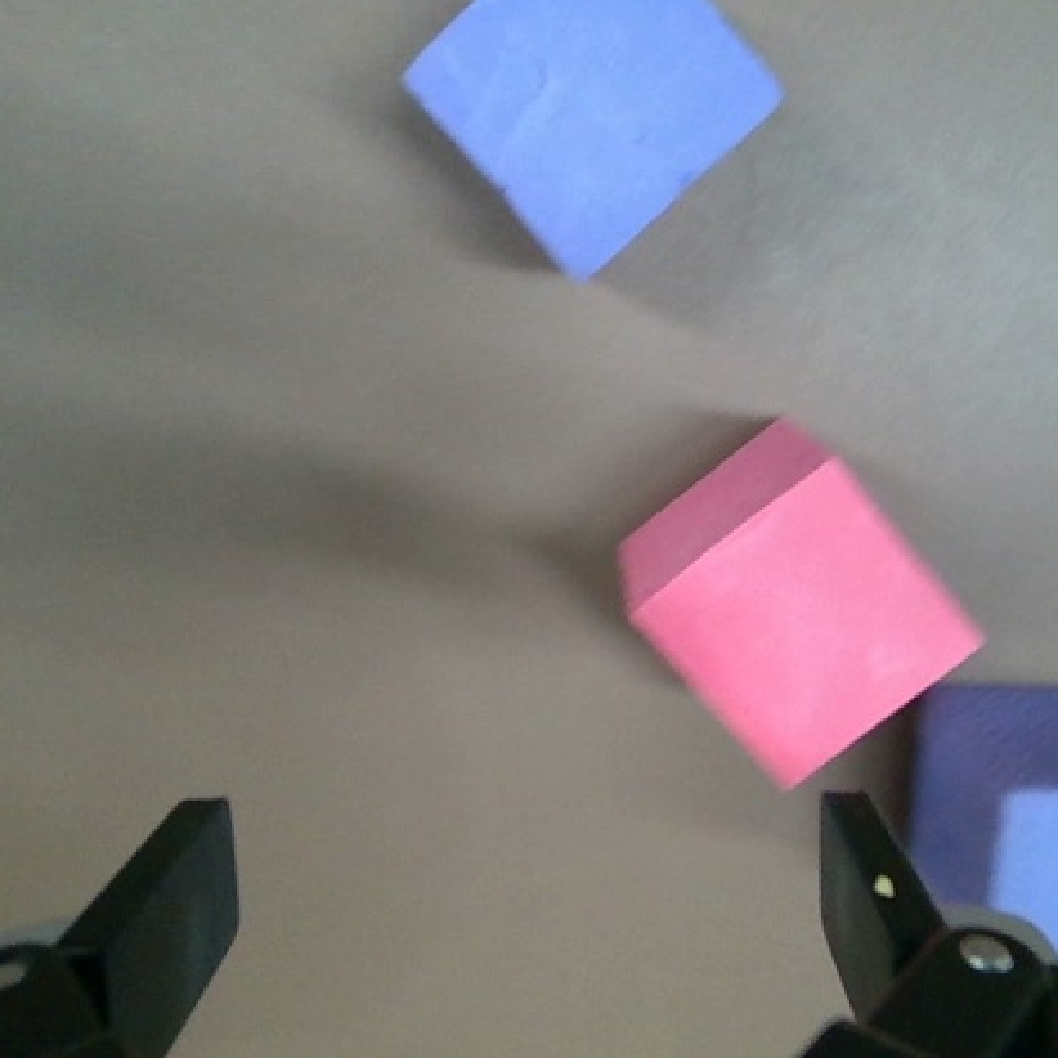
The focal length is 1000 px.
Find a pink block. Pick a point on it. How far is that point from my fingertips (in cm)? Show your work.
Where the fingertips would meet: pixel (529, 807), depth: about 16.4 cm
Pink block: pixel (781, 593), depth: about 23.3 cm
Ahead = object depth - fingertip depth = 23.3 - 16.4 = 6.9 cm
Right of the fingertips: about 5.4 cm
Down from the fingertips: about -2.5 cm
Total distance = sqrt(ahead^2 + right^2 + down^2) = sqrt(6.9^2 + 5.4^2 + (-2.5)^2) = 9.1 cm
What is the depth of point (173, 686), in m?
0.295
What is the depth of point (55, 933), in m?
0.310
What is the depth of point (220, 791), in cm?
30.2
